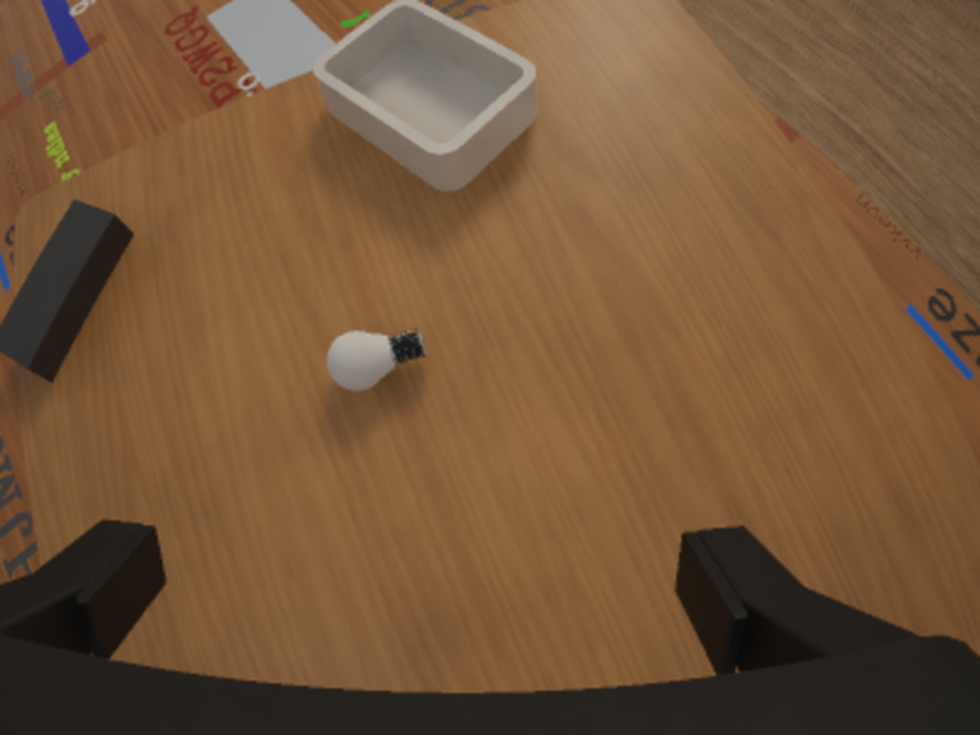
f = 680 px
| jaw tip to the block located at 62,289 distance | 29.4 cm |
| fingers-to-tray located at 428,92 vertical offset, gripper frame | up by 11.7 cm |
| lateral move to align with the bulb located at 371,356 | left by 3.2 cm |
| the spot at 215,245 above/below tool axis (wrist cam) | up by 3.6 cm |
| claw tip to the spot at 428,410 distance | 18.9 cm |
| the tray located at 428,92 distance along gripper axis | 28.1 cm |
| lens-to-bulb located at 371,356 distance | 27.9 cm |
